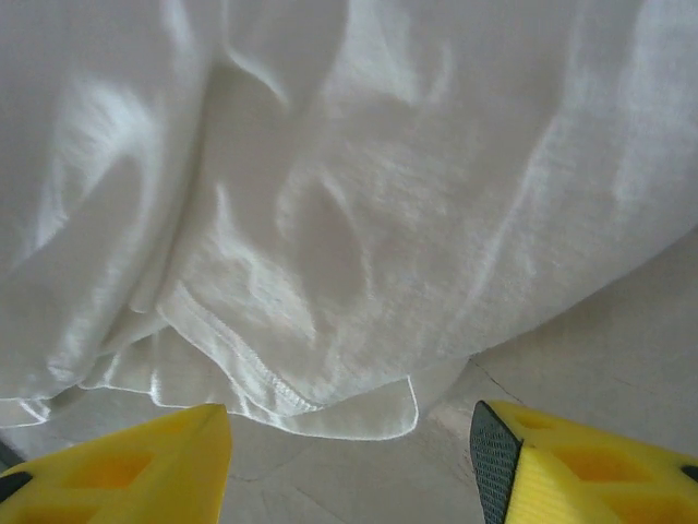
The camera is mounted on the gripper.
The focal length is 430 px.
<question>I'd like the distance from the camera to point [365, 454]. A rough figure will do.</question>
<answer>0.16 m</answer>
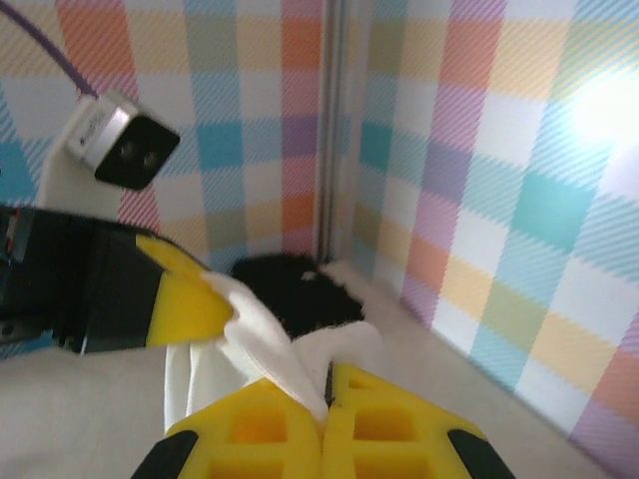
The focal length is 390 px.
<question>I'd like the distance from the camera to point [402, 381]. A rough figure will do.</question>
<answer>0.62 m</answer>
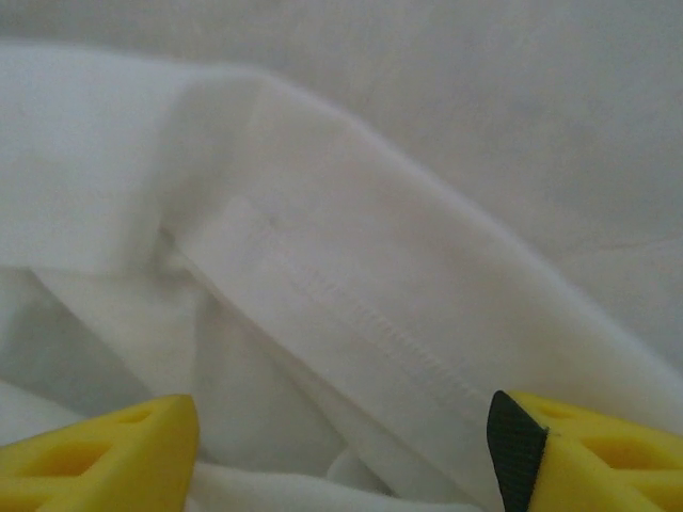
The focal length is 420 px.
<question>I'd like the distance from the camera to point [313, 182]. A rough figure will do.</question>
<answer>0.11 m</answer>
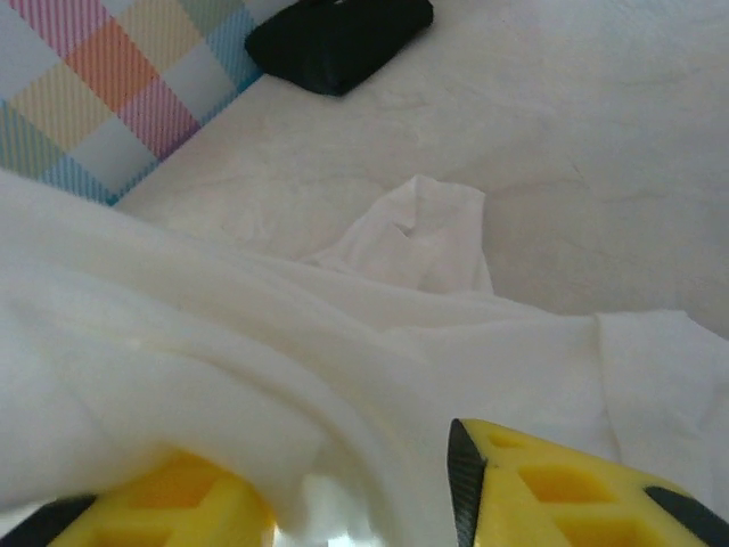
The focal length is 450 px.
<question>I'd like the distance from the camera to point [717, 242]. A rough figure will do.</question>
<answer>0.29 m</answer>
